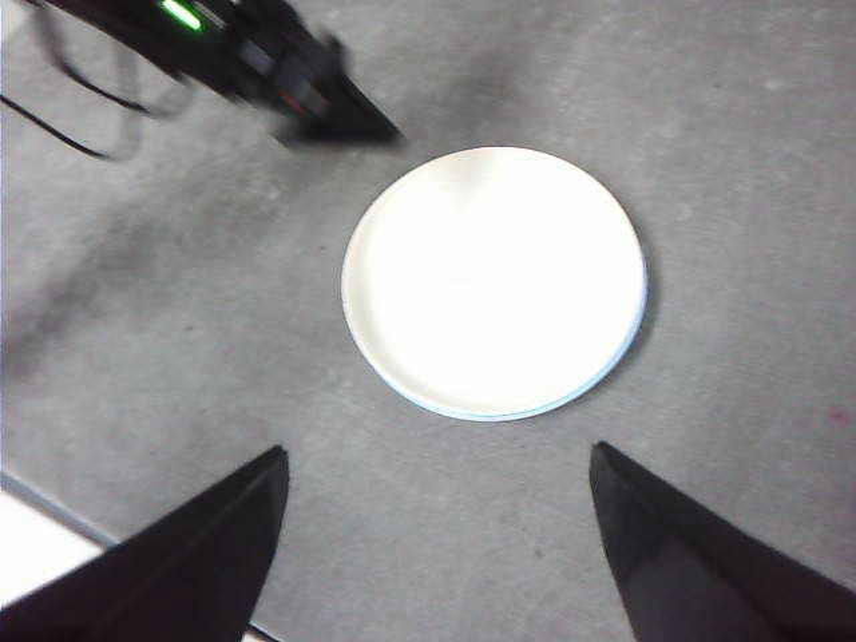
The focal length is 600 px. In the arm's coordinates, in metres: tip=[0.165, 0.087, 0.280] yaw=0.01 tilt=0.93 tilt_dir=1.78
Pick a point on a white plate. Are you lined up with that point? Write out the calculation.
White plate: at (495, 274)
Where the gripper would land if it went straight down: (553, 602)
Offset right in the image ~ -0.021 m
Offset up in the image ~ 0.217 m
Image right, in the arm's axes = (cos(yaw), sin(yaw)) = (cos(0.01), sin(0.01)) = (1.000, 0.010)
Image up, in the arm's axes = (-sin(yaw), cos(yaw)) = (-0.010, 1.000)
Move = offset right * image right + offset up * image up = -0.021 * (1.000, 0.010) + 0.217 * (-0.010, 1.000) = (-0.023, 0.217) m
New position = tip + move = (0.165, 0.087) + (-0.023, 0.217) = (0.142, 0.304) m
Distance to move = sqrt((-0.023)**2 + 0.217**2) = 0.218 m
Lined up (within 0.02 m)? 0.218 >= 0.02, so no
